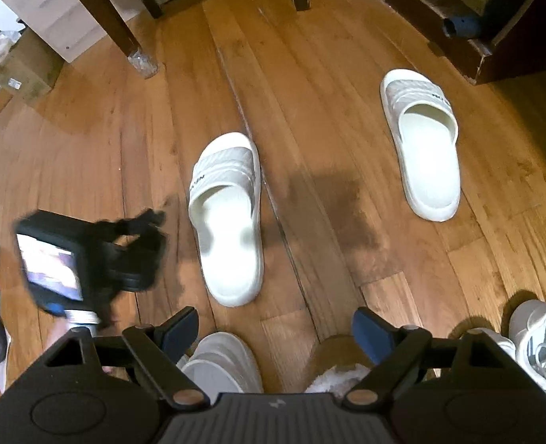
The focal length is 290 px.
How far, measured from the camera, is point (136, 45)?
22.11 inches

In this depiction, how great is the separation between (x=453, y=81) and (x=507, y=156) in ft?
0.58

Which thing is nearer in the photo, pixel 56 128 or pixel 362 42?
pixel 362 42

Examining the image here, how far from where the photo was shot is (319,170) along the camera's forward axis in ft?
1.46

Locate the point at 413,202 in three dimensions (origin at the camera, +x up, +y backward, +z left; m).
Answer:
(0.028, -0.377, -0.191)

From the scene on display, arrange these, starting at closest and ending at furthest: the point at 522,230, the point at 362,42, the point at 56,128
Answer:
the point at 522,230 → the point at 362,42 → the point at 56,128

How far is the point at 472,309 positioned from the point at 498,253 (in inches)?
3.58

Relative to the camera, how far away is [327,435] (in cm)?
4.3

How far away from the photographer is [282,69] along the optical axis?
21.05 inches

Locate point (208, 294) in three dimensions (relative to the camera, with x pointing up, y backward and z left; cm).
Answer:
(-10.5, -42.2, 9.4)

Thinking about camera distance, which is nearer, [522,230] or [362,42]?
[522,230]

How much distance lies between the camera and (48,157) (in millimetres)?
674

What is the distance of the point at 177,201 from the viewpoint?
489mm

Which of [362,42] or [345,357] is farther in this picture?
[362,42]

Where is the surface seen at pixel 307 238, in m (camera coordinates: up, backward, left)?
(-0.023, -0.414, -0.048)

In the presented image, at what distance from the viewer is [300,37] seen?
0.56 m

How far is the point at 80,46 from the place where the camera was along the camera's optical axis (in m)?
0.85

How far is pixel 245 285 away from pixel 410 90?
1.190 ft

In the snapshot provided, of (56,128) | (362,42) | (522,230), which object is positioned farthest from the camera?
(56,128)

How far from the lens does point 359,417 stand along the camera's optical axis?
1.86 inches

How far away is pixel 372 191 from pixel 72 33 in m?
1.19

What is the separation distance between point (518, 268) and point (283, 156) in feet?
1.32

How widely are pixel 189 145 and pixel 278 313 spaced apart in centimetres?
33.5
